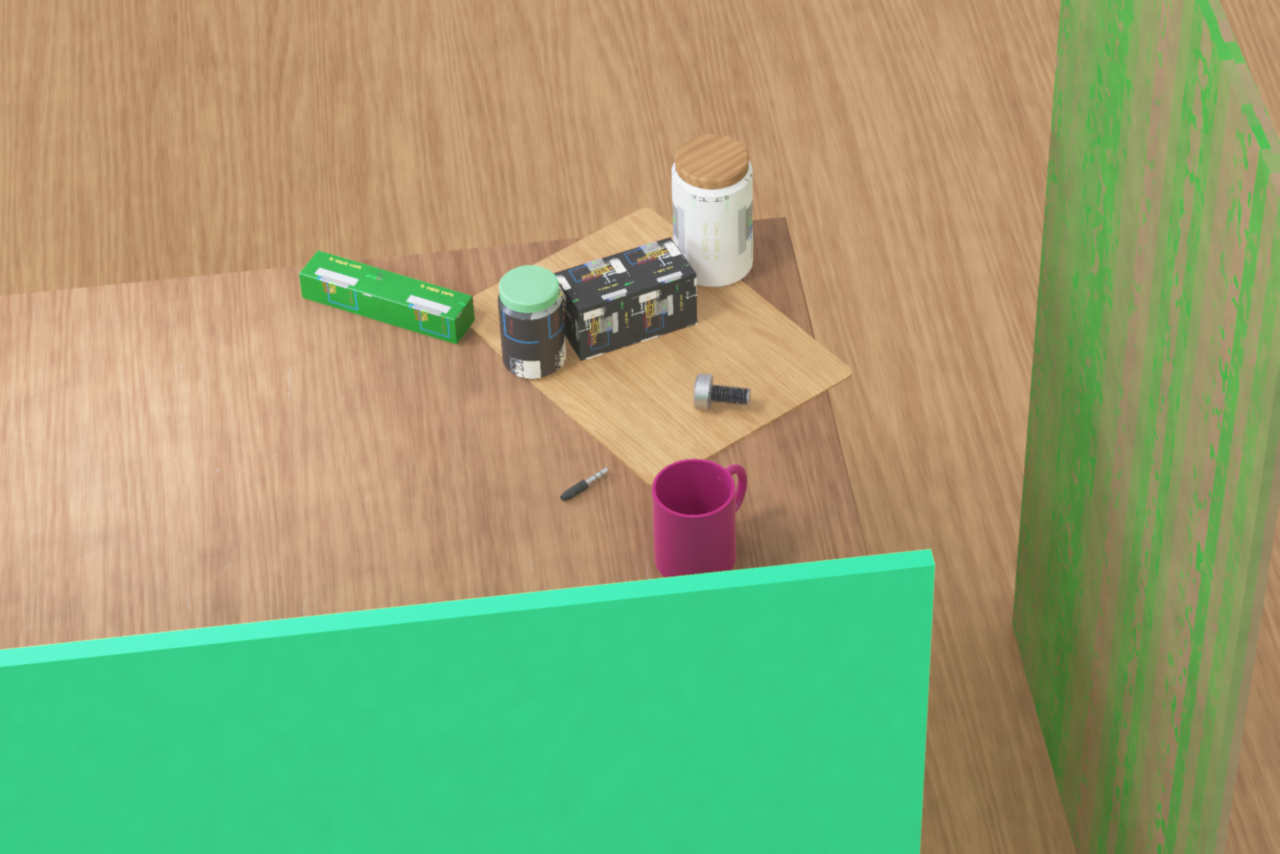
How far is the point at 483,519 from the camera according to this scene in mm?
3214

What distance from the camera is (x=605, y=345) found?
3.38 meters

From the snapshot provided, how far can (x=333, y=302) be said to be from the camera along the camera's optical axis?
3444 mm

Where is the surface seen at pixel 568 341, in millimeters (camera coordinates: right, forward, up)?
(-77, 3397, 92)

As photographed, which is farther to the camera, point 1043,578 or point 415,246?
point 415,246

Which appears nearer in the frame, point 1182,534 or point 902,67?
point 1182,534

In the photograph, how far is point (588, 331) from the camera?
10.997 ft

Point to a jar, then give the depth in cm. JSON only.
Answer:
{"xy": [714, 208], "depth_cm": 337.2}

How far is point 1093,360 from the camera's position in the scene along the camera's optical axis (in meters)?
3.42

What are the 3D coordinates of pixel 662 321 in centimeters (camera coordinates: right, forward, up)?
(2.4, 338.8, 11.3)

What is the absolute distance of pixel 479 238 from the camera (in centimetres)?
466.6

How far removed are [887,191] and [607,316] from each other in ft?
4.74

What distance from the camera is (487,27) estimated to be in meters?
5.04

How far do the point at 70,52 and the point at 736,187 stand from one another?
1965 mm

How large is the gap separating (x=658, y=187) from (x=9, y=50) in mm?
1095

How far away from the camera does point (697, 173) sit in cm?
335.9

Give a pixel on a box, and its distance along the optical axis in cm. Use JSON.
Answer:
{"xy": [387, 297], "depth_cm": 340.5}

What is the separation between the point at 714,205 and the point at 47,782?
0.97m
